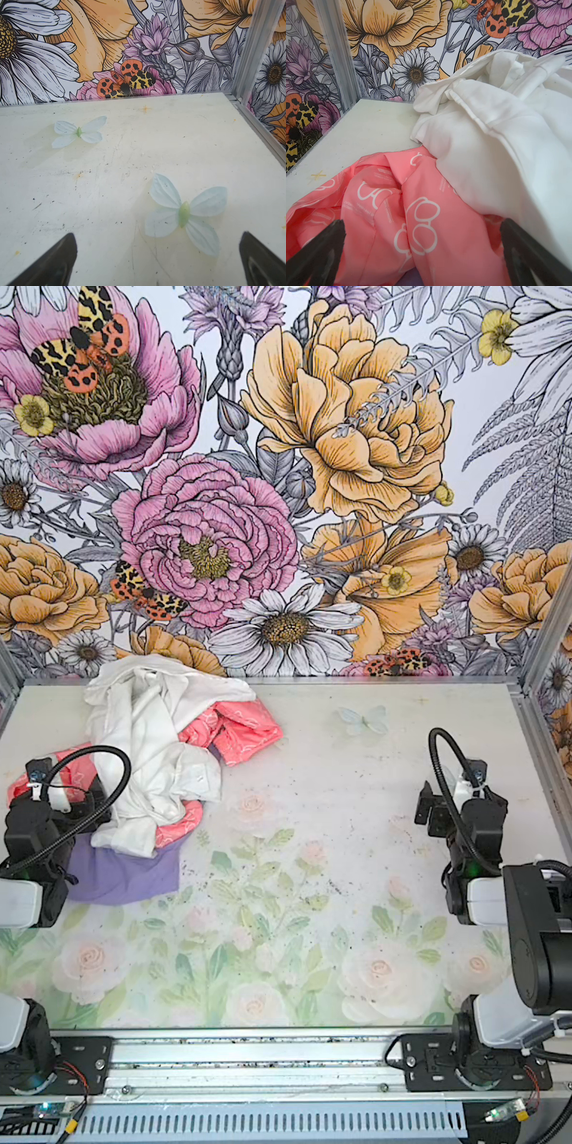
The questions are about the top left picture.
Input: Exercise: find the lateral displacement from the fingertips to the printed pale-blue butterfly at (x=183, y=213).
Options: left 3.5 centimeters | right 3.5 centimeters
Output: right 3.5 centimeters
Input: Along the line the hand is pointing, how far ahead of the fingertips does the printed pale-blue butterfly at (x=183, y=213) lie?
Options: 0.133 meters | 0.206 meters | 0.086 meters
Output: 0.086 meters
